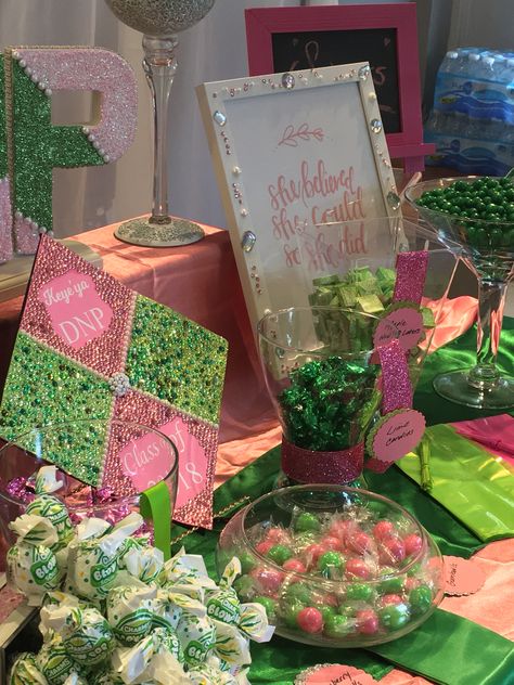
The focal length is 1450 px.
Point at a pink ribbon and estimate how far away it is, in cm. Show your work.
Location: (322, 464)
Opposite edges: (282, 462), (362, 466)
Span in the image = sqrt((362 - 282)^2 + (466 - 462)^2) = 80 px
Actual span: about 7.4 cm
Distance from the camera = focal length * actual span / span in the image = 1450 * 7.4 / 80 = 134.1 cm
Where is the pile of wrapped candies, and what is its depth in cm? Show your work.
Location: (125, 605)
Opposite edges: (8, 555), (248, 659)
Span in the image = sqrt((248 - 8)^2 + (659 - 555)^2) = 262 px
Actual span: about 17.3 cm
Distance from the camera = focal length * actual span / span in the image = 1450 * 17.3 / 262 = 95.7 cm
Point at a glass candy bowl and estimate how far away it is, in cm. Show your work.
Location: (334, 565)
Opposite edges: (221, 534), (442, 593)
Span in the image = sqrt((442 - 221)^2 + (593 - 534)^2) = 229 px
Actual span: about 19.0 cm
Distance from the camera = focal length * actual span / span in the image = 1450 * 19.0 / 229 = 120.3 cm
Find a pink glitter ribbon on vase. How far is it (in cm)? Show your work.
Location: (392, 389)
Opposite edges: (382, 473), (397, 340)
Span in the image = sqrt((397 - 382)^2 + (473 - 340)^2) = 134 px
Actual span: about 12.5 cm
Distance from the camera = focal length * actual span / span in the image = 1450 * 12.5 / 134 = 135.3 cm
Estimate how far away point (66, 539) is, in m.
0.975
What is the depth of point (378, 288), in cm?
155.4
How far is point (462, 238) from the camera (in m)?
1.547
